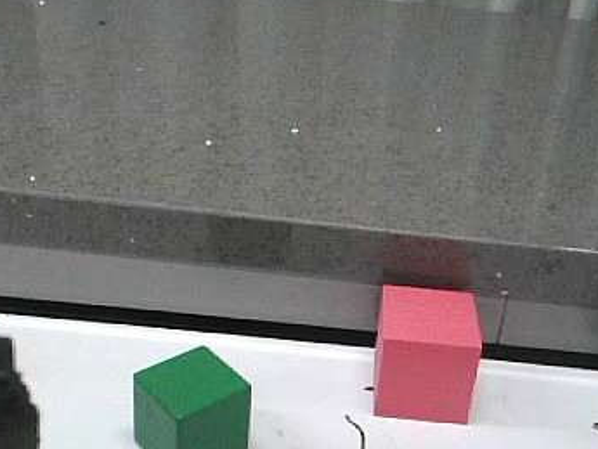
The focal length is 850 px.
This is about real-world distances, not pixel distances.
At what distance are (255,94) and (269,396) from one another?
302 mm

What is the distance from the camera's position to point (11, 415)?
94 mm

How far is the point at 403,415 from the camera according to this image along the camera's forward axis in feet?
1.731

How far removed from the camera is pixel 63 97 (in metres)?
0.703

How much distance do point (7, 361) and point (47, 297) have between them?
0.532 metres

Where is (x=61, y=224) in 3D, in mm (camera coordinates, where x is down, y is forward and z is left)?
(0, 568, 155)

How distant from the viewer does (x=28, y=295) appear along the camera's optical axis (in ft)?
1.987

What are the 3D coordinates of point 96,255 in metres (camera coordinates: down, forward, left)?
(0.021, 0.582, 0.136)

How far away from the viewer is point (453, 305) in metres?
0.536

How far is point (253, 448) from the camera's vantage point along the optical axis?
1.639ft

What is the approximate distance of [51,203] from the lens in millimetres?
560

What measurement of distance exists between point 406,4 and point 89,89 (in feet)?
1.607

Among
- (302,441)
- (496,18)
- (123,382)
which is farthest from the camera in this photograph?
(496,18)

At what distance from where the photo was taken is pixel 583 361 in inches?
23.12

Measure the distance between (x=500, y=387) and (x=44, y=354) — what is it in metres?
0.300

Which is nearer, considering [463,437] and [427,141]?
[463,437]

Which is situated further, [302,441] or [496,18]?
[496,18]

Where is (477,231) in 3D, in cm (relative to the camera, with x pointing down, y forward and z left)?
(0.5, 55.4, -11.7)

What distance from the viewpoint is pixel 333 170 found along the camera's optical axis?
621mm

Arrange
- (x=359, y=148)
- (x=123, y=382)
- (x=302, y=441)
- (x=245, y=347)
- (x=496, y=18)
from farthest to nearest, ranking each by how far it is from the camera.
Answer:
(x=496, y=18), (x=359, y=148), (x=245, y=347), (x=123, y=382), (x=302, y=441)

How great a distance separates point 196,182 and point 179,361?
14.4cm

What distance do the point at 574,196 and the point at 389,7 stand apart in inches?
19.98
